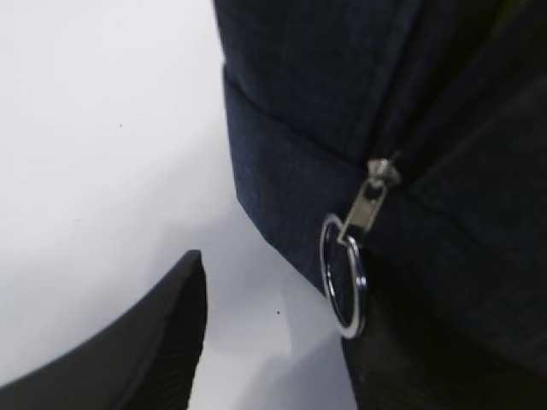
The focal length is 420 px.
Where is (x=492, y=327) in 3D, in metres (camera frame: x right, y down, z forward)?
(0.044, 0.028, 0.087)

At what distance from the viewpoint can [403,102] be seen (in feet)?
0.232

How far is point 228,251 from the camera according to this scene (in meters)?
0.185

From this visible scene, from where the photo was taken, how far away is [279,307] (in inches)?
6.58

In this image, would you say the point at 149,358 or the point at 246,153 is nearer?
the point at 149,358

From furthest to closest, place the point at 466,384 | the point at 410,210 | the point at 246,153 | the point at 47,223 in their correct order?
the point at 47,223
the point at 246,153
the point at 410,210
the point at 466,384

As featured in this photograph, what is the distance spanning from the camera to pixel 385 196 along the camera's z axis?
0.281ft

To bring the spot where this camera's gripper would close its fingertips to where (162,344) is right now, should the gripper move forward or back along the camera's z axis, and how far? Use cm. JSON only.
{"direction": "back", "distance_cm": 4.5}

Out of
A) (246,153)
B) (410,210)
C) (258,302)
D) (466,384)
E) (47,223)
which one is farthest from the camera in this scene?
(47,223)

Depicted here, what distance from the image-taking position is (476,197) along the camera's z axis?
0.224 ft

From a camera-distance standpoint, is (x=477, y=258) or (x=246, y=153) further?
(x=246, y=153)

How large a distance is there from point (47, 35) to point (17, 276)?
0.196 metres

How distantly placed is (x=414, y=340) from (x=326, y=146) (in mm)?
41

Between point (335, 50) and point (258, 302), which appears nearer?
point (335, 50)

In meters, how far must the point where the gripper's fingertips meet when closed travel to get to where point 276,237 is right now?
0.029

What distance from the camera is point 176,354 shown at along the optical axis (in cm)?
8.8

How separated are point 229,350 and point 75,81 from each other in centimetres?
20.4

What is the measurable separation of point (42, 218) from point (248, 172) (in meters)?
0.135

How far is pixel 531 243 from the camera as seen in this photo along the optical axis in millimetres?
67

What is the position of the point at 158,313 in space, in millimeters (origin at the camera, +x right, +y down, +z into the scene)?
(-23, 25, 83)

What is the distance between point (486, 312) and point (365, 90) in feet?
0.168

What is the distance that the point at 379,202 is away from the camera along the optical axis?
8.8 centimetres

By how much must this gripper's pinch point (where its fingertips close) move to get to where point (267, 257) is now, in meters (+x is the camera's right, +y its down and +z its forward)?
(-0.002, 0.004, 0.060)

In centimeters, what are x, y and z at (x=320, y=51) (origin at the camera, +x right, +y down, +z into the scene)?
(0.8, -2.4, 7.4)

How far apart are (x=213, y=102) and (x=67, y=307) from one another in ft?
0.425

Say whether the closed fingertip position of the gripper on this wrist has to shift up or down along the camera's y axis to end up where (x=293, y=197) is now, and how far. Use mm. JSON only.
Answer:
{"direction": "up", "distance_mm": 23}

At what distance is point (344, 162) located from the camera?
0.090 m
